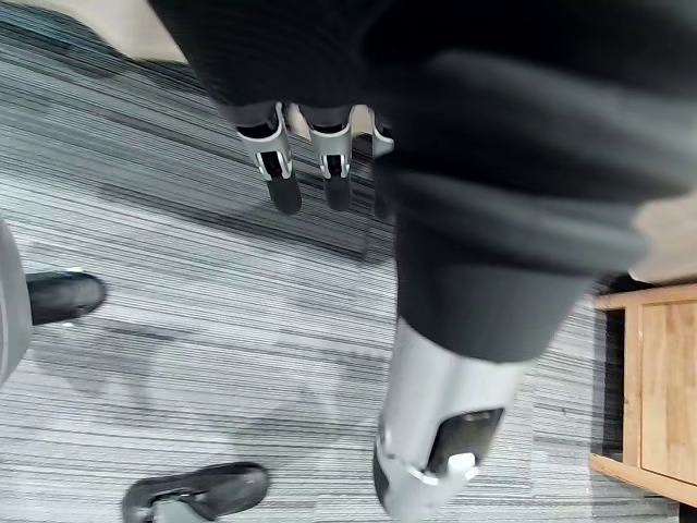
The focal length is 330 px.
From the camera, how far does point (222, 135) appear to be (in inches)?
22.21

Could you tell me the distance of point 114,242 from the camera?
494 mm

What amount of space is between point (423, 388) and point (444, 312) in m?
0.020

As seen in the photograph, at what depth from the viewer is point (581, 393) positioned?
734mm

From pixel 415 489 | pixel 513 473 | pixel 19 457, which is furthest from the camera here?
pixel 513 473

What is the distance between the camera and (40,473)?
17.04 inches

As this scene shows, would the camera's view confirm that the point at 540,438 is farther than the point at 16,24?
Yes

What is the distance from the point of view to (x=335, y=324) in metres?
0.592

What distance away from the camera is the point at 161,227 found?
515mm

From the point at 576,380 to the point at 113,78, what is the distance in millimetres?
1058

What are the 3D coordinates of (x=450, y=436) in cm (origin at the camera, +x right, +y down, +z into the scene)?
(2.1, 3.7, 7.4)

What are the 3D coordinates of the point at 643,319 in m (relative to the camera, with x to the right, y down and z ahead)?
(0.602, 0.102, 0.695)

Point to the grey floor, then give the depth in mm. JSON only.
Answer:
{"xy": [164, 230], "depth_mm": 515}

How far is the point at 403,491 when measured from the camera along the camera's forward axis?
8.6cm

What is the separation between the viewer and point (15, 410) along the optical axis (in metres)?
0.432

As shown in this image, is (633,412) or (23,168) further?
(633,412)

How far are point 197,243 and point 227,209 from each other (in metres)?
0.072

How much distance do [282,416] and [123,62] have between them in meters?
0.634
